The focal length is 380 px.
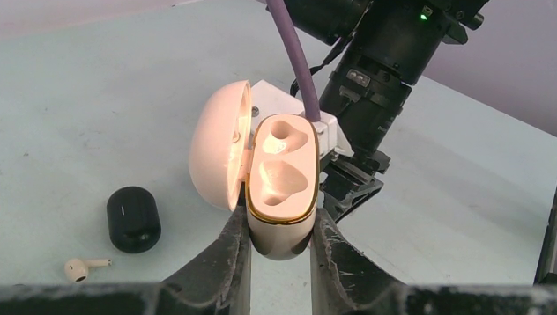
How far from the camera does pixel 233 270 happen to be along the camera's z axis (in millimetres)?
87

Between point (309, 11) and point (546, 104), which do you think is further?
point (546, 104)

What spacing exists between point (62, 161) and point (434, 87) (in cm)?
57.5

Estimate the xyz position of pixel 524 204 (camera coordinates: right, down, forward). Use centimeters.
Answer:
(29.9, 5.7, 44.4)

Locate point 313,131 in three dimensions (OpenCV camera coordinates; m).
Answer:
(0.012, -0.009, 0.133)

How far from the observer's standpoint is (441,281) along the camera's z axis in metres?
0.337

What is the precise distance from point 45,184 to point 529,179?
1.850ft

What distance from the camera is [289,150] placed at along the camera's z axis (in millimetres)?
127

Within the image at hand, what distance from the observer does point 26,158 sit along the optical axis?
1.224 ft

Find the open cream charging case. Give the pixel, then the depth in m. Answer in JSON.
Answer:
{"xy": [279, 183], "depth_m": 0.115}

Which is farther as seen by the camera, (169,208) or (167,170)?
(167,170)

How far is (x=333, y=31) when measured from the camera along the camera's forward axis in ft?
0.823

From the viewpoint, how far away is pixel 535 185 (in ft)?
1.577

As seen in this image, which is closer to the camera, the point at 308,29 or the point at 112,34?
the point at 308,29

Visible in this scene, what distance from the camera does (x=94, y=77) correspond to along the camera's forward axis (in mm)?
505

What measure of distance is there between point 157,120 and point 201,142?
370mm

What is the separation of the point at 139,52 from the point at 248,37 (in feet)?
0.647

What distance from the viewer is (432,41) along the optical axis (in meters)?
0.256
